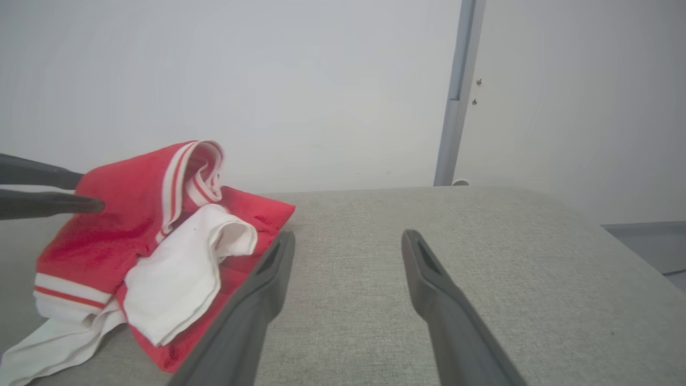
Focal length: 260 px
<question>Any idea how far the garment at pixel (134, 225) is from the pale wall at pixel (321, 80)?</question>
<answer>377 mm</answer>
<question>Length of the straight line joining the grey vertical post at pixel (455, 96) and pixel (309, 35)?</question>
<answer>317 mm</answer>
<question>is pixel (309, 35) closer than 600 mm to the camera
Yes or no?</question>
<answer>yes</answer>
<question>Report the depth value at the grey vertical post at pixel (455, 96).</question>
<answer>548 mm</answer>
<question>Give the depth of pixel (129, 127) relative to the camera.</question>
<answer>506 mm</answer>
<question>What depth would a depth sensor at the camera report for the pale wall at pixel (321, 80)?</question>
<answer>485 mm</answer>
